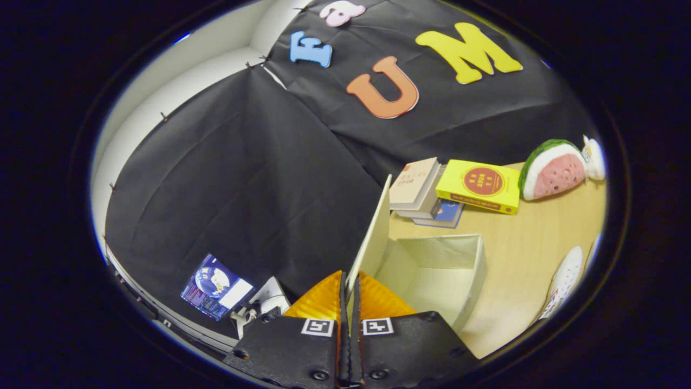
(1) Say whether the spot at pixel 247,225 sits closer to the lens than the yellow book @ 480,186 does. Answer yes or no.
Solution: No
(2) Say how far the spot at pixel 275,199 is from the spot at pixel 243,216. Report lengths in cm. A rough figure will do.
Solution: 21 cm
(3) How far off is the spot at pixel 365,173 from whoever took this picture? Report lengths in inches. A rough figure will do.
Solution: 40 in
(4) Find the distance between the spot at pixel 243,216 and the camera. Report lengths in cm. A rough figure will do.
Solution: 78 cm
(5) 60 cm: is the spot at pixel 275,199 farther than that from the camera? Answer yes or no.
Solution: Yes
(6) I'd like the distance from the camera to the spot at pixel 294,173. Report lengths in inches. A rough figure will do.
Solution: 34 in
